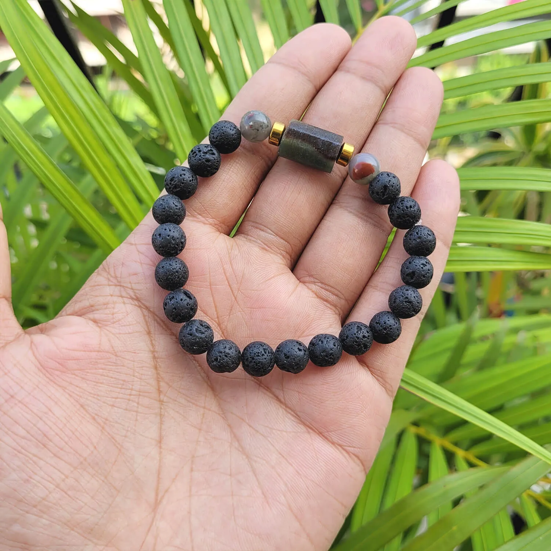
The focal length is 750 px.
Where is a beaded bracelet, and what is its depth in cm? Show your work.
Pixel: (314, 157)
Endpoints: (154, 216), (431, 276)
Span in the image = √((431 − 154)² + (276 − 216)²) = 283 px
True span ≈ 6.8 cm
Distance from the camera = focal length × true span ÷ span in the image = 750 × 6.8 ÷ 283 = 18.0 cm
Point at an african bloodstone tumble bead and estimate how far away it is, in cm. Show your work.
Pixel: (310, 145)
Endpoints: (282, 137), (338, 154)
Span in the image = √((338 − 282)² + (154 − 137)²) = 59 px
True span ≈ 1.4 cm
Distance from the camera = focal length × true span ÷ span in the image = 750 × 1.4 ÷ 59 = 17.8 cm
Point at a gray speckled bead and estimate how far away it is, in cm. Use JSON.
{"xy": [363, 168], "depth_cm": 18.6}
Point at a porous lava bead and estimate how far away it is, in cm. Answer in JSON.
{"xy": [291, 356], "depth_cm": 17.3}
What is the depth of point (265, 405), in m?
0.170
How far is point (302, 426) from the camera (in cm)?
16.8
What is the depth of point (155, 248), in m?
0.173
